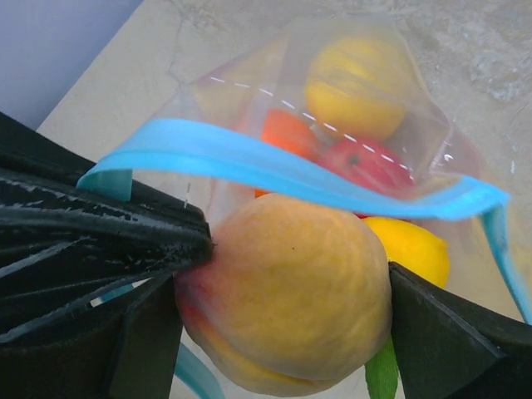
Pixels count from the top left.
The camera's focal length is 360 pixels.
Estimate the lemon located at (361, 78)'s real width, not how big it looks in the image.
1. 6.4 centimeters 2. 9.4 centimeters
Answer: 2
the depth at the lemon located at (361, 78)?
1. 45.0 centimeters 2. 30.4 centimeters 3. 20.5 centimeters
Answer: 2
